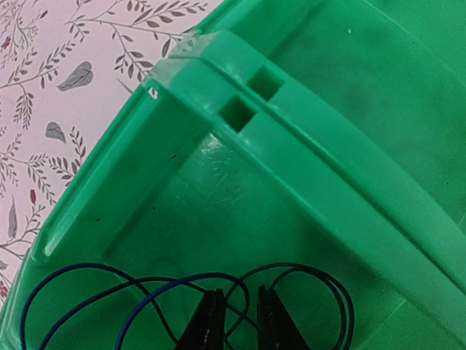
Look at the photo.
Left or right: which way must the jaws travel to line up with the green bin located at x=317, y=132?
Right.
